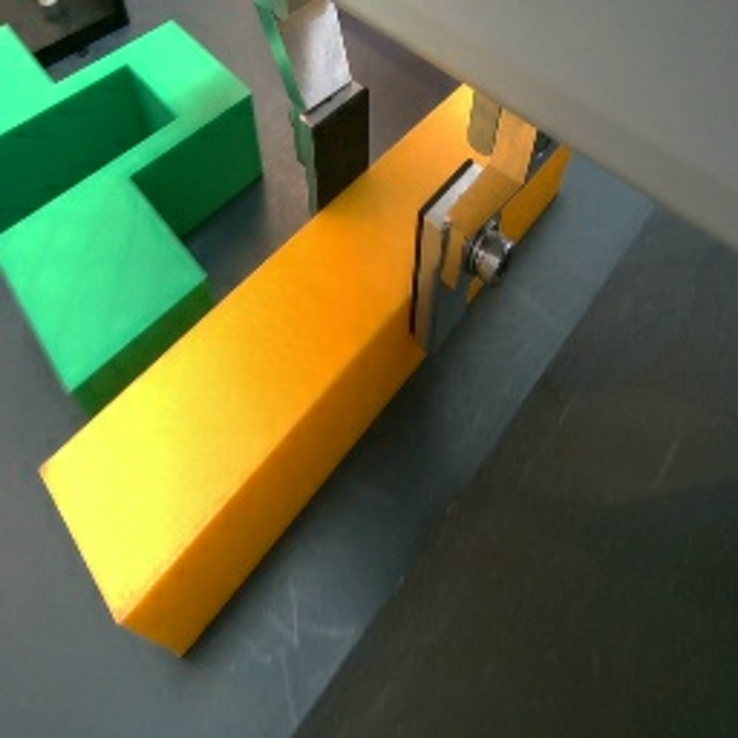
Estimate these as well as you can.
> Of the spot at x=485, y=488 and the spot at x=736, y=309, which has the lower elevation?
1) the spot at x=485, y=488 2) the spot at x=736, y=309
1) the spot at x=485, y=488
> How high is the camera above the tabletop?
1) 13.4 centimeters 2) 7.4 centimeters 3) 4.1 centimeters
1) 13.4 centimeters
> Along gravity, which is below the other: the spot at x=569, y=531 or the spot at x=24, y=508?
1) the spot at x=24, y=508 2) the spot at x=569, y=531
1) the spot at x=24, y=508
